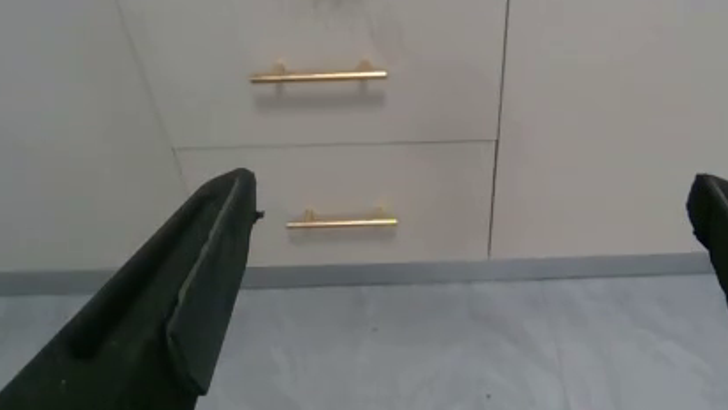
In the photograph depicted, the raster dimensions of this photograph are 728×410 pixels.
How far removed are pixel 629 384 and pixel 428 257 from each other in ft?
1.119

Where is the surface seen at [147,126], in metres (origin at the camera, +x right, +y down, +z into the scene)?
(-0.260, -0.096, 0.738)

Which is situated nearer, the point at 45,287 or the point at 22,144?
the point at 22,144

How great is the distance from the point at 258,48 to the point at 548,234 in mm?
492

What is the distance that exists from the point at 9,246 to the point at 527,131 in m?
0.774

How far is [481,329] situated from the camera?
85.9 cm

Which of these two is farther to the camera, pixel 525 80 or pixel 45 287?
pixel 45 287

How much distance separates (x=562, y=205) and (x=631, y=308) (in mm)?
200

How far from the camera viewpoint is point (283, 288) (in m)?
0.984

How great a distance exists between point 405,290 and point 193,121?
1.372ft

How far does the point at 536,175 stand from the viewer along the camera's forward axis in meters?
0.774

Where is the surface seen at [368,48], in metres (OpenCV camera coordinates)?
(0.006, -0.175, 0.648)

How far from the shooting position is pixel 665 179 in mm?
772

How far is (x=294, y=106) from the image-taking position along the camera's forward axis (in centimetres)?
70.8

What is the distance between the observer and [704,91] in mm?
671

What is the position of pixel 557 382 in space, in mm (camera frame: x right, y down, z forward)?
(271, 249, 782)

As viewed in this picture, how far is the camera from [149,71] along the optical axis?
2.238 ft

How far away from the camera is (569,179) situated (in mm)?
775

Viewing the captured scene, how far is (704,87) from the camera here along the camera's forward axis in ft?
2.187

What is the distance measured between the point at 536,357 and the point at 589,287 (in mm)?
157

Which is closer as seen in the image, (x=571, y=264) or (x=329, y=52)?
(x=329, y=52)
